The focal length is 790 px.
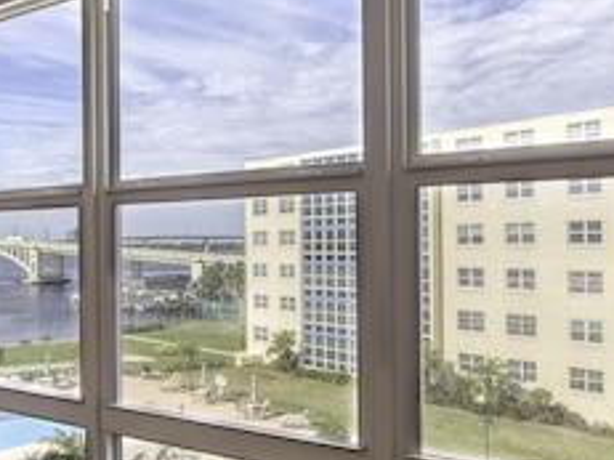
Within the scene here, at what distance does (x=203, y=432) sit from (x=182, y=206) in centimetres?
86

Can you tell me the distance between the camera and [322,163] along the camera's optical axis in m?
2.73

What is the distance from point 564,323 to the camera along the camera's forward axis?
7.82 feet

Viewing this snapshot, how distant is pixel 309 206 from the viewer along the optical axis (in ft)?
9.06

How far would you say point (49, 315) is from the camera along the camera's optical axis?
342 cm

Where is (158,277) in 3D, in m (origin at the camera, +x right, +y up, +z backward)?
(-0.61, -0.19, -3.11)

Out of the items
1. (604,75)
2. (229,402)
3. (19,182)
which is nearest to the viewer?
(604,75)

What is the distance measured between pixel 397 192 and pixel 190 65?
102 centimetres

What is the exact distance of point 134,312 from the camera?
3164 mm

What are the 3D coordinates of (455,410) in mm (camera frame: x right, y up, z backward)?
(422, -546, -2505)

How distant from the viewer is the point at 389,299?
2548mm

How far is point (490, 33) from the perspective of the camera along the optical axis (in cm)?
247

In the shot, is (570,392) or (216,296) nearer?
(570,392)

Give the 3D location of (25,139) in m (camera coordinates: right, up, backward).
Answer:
(-1.33, 0.43, -3.53)

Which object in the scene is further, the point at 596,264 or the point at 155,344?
the point at 155,344

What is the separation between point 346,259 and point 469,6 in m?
0.85

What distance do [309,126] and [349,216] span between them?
13.9 inches

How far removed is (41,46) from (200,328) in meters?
1.54

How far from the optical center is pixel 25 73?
3536 mm

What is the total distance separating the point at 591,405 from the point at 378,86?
110 centimetres

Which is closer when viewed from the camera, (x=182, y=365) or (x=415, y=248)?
(x=415, y=248)

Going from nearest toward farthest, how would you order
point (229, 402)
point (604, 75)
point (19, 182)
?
point (604, 75), point (229, 402), point (19, 182)

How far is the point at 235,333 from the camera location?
9.55ft
